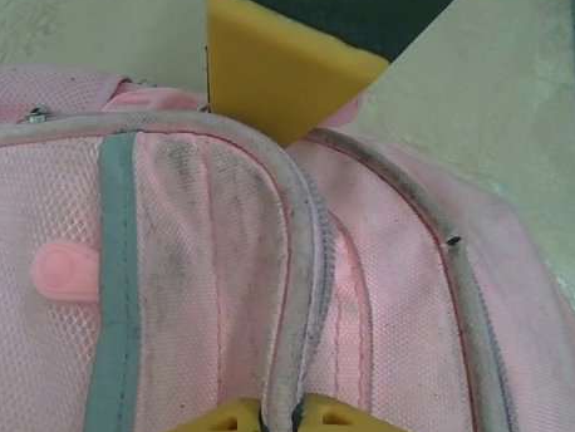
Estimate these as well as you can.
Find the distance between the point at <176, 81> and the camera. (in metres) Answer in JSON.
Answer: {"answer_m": 0.317}
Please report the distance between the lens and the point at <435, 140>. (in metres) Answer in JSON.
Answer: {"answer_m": 0.278}
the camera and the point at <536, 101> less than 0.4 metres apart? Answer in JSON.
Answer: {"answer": true}
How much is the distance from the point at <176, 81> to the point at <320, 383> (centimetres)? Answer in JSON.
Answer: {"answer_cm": 25.8}
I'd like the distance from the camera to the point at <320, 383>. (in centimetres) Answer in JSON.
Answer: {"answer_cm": 10.3}
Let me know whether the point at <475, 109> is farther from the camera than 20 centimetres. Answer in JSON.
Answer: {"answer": true}
